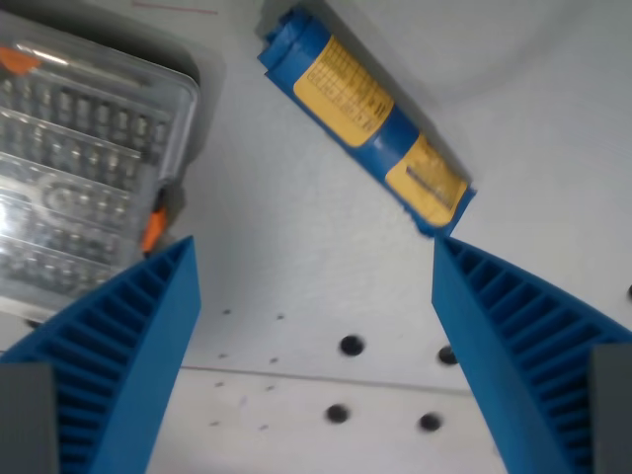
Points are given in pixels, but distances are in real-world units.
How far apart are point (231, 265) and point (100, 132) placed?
0.11 metres

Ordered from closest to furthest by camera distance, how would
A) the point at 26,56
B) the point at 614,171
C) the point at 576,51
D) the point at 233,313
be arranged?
the point at 26,56 → the point at 576,51 → the point at 614,171 → the point at 233,313

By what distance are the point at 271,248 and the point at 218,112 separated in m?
0.09

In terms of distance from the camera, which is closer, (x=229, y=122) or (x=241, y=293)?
(x=229, y=122)

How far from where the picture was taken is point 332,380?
42.5 centimetres

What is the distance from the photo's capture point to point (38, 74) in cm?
31.0

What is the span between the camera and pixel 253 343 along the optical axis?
41.0cm

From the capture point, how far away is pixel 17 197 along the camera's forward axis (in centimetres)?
34.0

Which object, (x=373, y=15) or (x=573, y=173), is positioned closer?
(x=373, y=15)

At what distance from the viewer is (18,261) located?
0.36 m

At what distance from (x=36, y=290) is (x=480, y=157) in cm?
28.2

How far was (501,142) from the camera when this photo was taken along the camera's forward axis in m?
0.35

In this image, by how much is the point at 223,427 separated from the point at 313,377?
3.10 inches

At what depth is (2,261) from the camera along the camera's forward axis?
35.8 cm

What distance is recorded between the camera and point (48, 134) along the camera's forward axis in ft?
1.06

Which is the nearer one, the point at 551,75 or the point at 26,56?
the point at 26,56

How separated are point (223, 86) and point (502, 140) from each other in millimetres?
165

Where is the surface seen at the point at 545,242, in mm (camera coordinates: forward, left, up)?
(382, -144, 1)

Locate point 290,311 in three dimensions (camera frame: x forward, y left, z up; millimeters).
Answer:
(400, 19, -46)

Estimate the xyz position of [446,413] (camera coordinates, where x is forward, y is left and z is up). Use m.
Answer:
(0.439, -0.094, -0.124)

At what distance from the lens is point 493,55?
0.33m

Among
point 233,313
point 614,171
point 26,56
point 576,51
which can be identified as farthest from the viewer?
point 233,313

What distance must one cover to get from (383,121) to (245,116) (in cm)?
8.1
